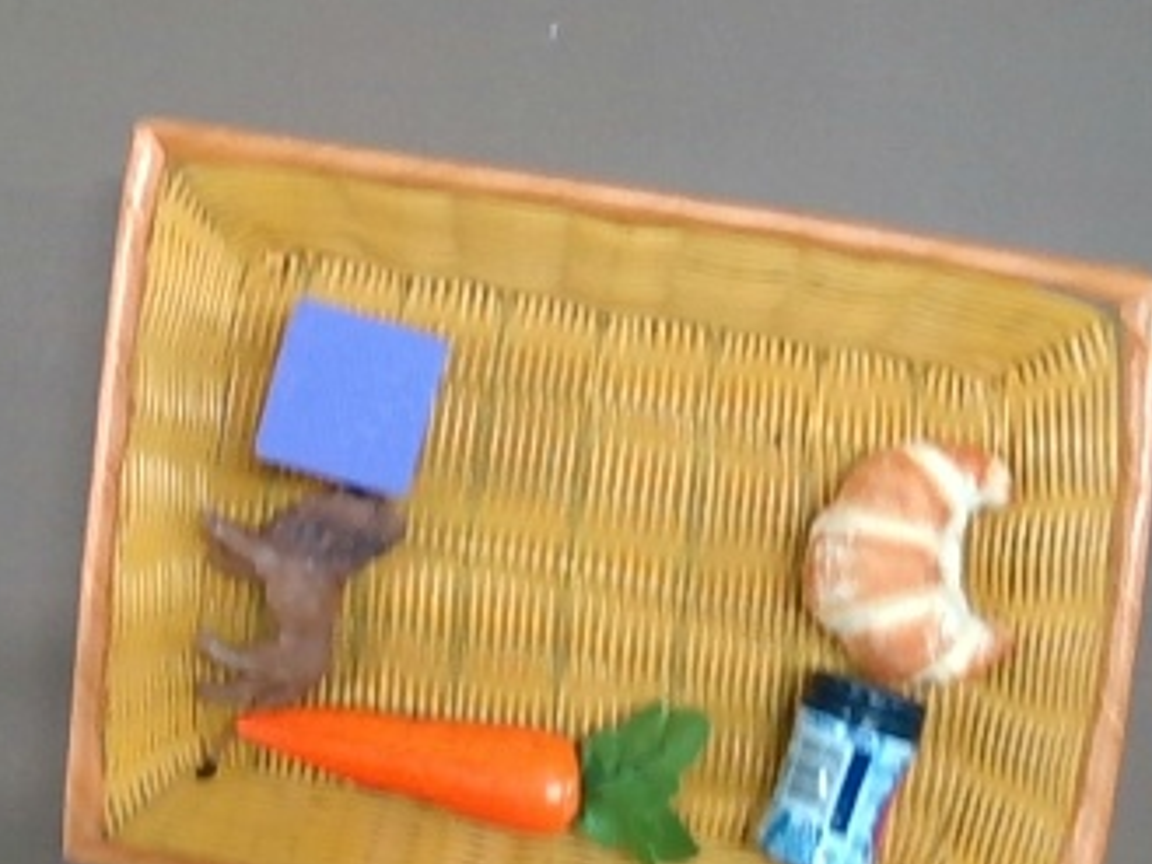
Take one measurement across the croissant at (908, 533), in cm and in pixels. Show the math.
True span ≈ 9.2 cm
Edges: (908, 445), (908, 680)
Span in the image = 680 - 445 = 235 px
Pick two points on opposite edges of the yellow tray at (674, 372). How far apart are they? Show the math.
True span ≈ 39.3 cm
Edges: (92, 498), (1131, 652)
Span in the image = √((1131 - 92)² + (652 - 498)²) = 1050 px
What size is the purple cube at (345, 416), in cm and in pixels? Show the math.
True span ≈ 6.2 cm
Edges: (326, 481), (374, 320)
Span in the image = √((374 - 326)² + (481 - 320)²) = 168 px
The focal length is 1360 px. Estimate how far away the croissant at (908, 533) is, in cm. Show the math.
Depth = focal length × true span / span in the image = 1360 × 9.2 / 235 = 53.2 cm
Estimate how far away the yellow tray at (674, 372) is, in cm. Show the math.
Depth = focal length × true span / span in the image = 1360 × 39.3 / 1050 = 50.9 cm
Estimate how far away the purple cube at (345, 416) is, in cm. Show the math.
Depth = focal length × true span / span in the image = 1360 × 6.2 / 168 = 50.2 cm
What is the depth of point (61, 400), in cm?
57.0
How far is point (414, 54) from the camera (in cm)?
56.7
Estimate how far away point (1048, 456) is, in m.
0.541
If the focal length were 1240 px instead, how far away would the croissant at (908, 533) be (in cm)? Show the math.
Depth = focal length × true span / span in the image = 1240 × 9.2 / 235 = 48.5 cm
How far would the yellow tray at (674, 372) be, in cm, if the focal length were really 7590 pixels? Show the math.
Depth = focal length × true span / span in the image = 7590 × 39.3 / 1050 = 284.1 cm
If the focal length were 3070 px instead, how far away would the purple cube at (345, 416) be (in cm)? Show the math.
Depth = focal length × true span / span in the image = 3070 × 6.2 / 168 = 113.3 cm
